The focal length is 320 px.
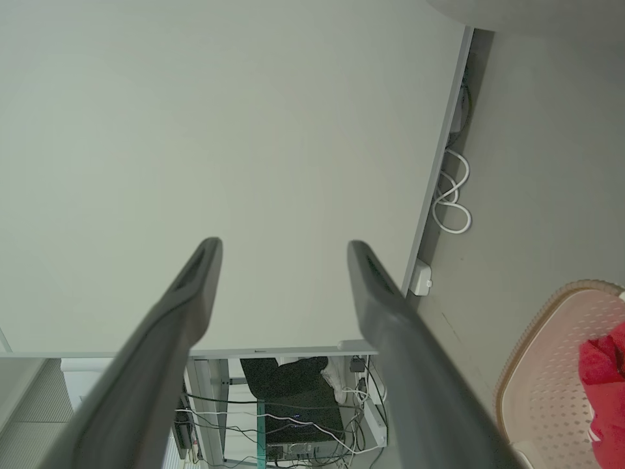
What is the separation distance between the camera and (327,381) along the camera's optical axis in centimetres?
197.3

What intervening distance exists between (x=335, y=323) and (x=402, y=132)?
584 millimetres

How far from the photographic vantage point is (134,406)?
5.6 centimetres

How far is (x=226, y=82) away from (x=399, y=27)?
0.357 metres

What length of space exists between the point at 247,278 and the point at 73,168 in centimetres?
48.1

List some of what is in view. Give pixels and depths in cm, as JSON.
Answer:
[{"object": "partition", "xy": [166, 131], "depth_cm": 64.4}]

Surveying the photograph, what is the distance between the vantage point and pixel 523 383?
45.9 cm

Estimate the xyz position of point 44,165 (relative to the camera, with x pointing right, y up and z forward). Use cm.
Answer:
(-57.8, 14.9, 63.0)

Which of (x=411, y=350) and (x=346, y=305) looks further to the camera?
(x=346, y=305)

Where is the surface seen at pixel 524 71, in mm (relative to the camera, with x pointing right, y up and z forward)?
(396, 305, 608)

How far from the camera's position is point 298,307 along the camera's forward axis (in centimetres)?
93.6

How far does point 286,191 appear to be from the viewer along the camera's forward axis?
75.4 centimetres

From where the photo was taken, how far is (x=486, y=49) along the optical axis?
2.311 ft

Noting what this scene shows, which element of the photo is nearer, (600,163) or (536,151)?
(600,163)

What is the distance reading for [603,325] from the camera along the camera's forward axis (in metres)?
0.405

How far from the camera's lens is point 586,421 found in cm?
46.4

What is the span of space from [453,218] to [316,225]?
0.352 meters
